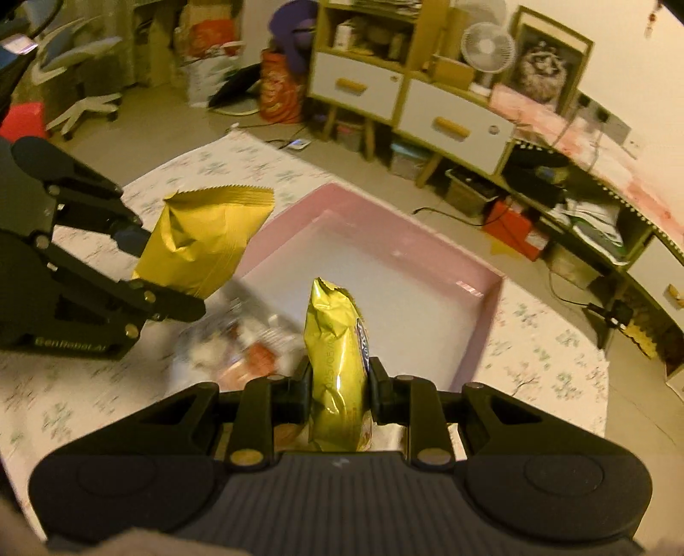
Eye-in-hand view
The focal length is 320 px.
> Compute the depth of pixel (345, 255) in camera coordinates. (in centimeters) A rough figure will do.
39 centimeters
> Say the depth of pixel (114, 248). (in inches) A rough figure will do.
13 inches
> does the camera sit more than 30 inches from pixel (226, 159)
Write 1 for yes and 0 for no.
0
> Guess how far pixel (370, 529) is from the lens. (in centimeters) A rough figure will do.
4 centimeters
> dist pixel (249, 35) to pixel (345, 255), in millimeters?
1737 millimeters
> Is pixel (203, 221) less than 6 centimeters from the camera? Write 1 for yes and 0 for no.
0
